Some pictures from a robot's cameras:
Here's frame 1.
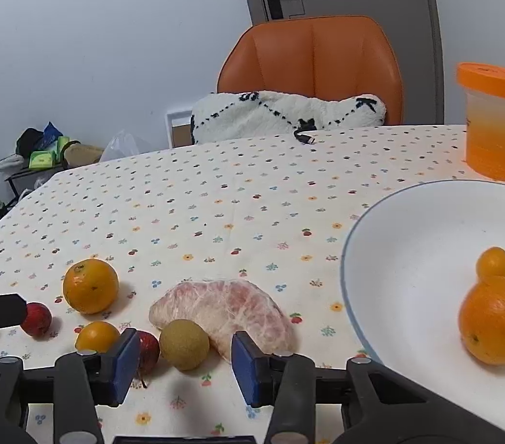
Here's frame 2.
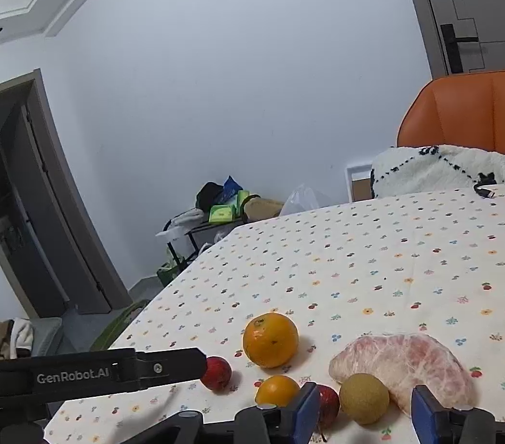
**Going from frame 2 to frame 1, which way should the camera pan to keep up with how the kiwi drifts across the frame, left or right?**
left

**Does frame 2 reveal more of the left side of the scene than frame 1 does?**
yes

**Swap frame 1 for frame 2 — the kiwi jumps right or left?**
right

